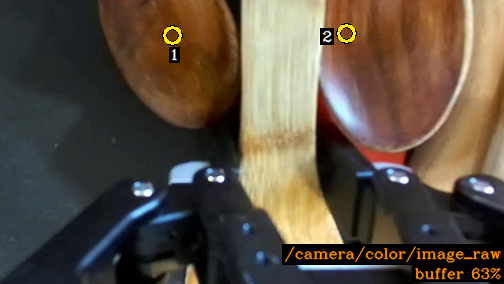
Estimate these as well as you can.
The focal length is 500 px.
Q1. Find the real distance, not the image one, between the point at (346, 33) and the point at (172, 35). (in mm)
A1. 55 millimeters

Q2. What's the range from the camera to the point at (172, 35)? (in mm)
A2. 147 millimeters

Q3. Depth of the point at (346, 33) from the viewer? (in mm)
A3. 160 millimeters

